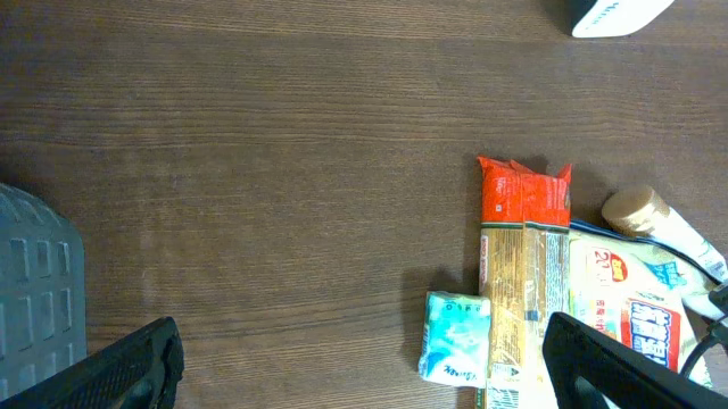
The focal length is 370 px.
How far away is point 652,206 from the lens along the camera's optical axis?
0.351m

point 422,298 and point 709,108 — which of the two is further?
point 709,108

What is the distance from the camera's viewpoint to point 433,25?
1.230ft

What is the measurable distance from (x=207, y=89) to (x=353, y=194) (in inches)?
6.33

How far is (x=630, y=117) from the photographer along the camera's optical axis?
406 millimetres

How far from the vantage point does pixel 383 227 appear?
342 mm

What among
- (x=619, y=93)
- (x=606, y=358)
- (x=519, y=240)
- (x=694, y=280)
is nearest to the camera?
(x=606, y=358)

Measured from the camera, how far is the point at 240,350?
1.013 ft

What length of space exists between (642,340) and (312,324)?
302 mm

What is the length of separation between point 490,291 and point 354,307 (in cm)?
12.3

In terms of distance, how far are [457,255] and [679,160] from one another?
288mm

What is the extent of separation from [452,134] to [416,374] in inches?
9.00

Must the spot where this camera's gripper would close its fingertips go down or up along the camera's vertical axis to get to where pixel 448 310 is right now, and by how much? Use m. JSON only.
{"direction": "down", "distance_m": 0.056}

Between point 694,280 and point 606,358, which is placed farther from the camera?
point 694,280

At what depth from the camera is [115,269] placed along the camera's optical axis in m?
0.299

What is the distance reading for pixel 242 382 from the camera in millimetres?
306

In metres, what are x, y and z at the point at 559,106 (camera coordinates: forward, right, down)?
(0.391, 0.206, -0.106)

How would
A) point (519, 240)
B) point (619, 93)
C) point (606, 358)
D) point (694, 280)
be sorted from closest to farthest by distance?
point (606, 358) < point (519, 240) < point (694, 280) < point (619, 93)

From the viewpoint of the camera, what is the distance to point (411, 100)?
0.362 m

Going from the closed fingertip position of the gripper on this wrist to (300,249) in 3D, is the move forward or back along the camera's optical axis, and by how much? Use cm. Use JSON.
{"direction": "forward", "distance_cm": 23.2}

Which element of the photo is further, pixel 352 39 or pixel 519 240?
pixel 352 39

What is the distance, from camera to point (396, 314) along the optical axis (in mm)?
335

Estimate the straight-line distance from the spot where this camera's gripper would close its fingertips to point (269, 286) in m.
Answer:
0.241

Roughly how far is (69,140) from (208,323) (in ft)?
0.627

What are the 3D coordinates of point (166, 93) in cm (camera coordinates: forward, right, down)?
(32.2, -17.5, -9.8)

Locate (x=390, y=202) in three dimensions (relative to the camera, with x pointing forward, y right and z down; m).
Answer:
(0.346, 0.023, -0.003)

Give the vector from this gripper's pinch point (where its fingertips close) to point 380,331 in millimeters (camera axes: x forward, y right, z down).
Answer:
(236, 14, 79)
